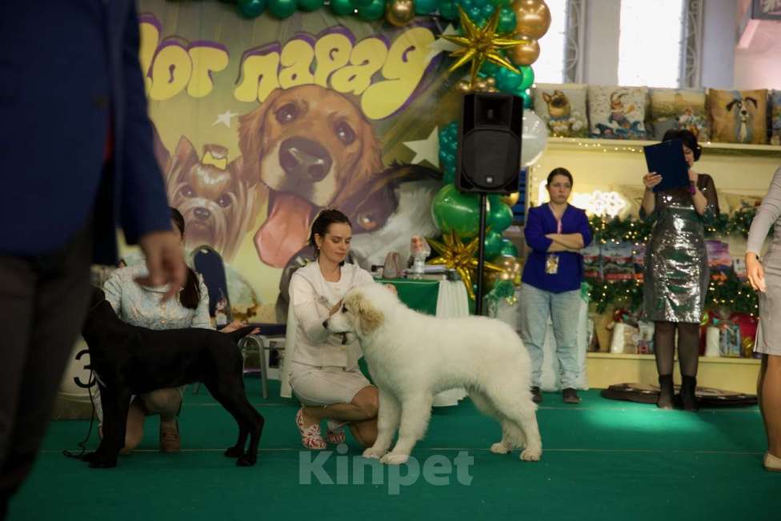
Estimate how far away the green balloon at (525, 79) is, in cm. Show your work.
Edge pixels: (527, 66), (526, 89)
True size ≈ 20.0 cm
Apparent size = √((527 − 526)² + (89 − 66)²) = 23 px
Focal length ≈ 950 px
Depth = focal length × true size ÷ apparent size = 950 × 20.0 ÷ 23 = 826.1 cm
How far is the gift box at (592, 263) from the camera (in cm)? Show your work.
Edge pixels: (592, 243), (594, 277)
True size ≈ 28.8 cm
Apparent size = √((594 − 592)² + (277 − 243)²) = 34 px
Depth = focal length × true size ÷ apparent size = 950 × 28.8 ÷ 34 = 804.7 cm
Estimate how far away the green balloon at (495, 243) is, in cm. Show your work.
Edge pixels: (491, 230), (490, 259)
True size ≈ 23.8 cm
Apparent size = √((491 − 490)² + (259 − 230)²) = 29 px
Depth = focal length × true size ÷ apparent size = 950 × 23.8 ÷ 29 = 779.7 cm
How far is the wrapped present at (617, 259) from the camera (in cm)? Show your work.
Edge pixels: (601, 261), (639, 261)
True size ≈ 32.4 cm
Apparent size = 639 − 601 = 38 px
Depth = focal length × true size ÷ apparent size = 950 × 32.4 ÷ 38 = 810.0 cm
